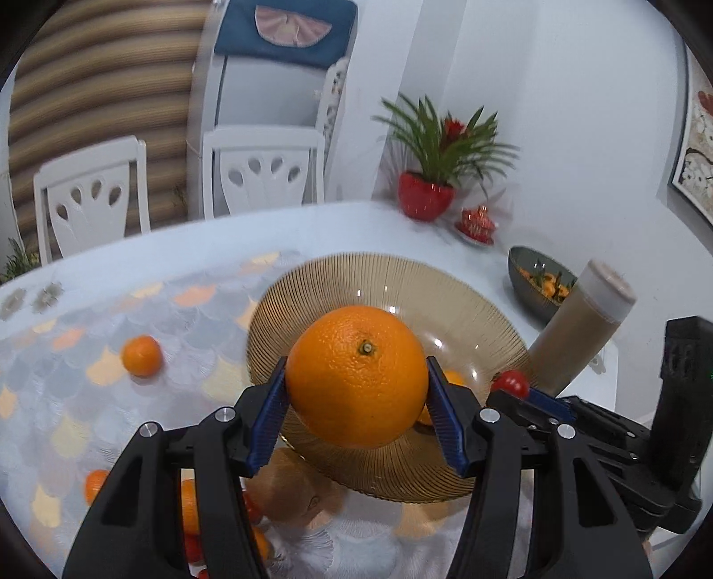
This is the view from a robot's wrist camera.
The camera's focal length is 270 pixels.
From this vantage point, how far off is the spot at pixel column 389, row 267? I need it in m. 0.332 m.
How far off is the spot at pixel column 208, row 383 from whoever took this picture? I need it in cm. 22.4 cm.
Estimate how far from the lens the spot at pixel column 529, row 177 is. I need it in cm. 56.5 cm.
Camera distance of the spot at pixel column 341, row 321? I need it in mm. 99 mm.
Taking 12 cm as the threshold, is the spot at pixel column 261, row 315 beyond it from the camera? Yes.
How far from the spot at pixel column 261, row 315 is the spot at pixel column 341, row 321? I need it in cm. 14.8 cm.
